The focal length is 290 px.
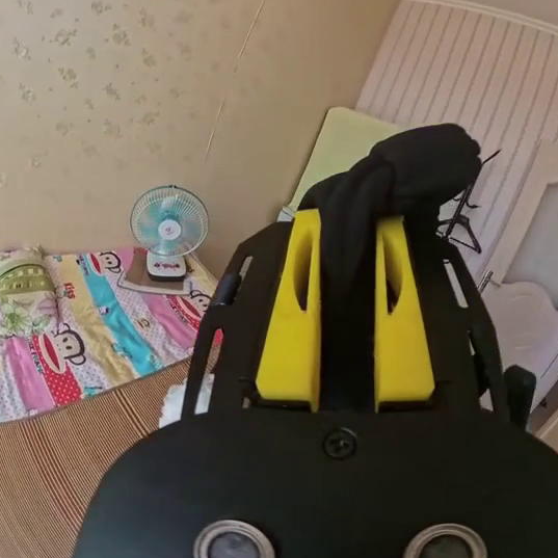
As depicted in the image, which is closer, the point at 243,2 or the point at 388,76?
the point at 243,2

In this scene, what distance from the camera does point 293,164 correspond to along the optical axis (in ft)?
7.165

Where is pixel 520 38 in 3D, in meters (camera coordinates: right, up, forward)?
(1.763, 1.780, 1.149)

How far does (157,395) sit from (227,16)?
1.780 m

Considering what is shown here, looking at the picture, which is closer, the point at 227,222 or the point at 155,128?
the point at 155,128

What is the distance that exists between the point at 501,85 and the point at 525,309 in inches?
69.07

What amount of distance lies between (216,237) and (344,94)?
157.0cm

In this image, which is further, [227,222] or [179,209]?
[227,222]

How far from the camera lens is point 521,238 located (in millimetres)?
1575

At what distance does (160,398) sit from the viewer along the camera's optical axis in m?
0.971

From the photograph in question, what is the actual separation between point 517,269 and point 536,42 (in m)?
1.838

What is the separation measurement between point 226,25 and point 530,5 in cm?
219.2

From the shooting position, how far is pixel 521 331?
172.1 centimetres

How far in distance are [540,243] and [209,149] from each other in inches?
92.49

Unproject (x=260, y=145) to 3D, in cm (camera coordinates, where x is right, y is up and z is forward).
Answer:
(-15.8, 89.3, 187.3)

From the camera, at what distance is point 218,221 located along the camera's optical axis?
2018 millimetres

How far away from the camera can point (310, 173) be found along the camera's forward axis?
2.241 m

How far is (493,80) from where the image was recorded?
141.1 cm

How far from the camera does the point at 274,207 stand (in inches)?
91.55

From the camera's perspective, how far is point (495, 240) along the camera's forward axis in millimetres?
1696

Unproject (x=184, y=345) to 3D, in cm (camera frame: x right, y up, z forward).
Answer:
(-39.7, -28.2, 121.6)
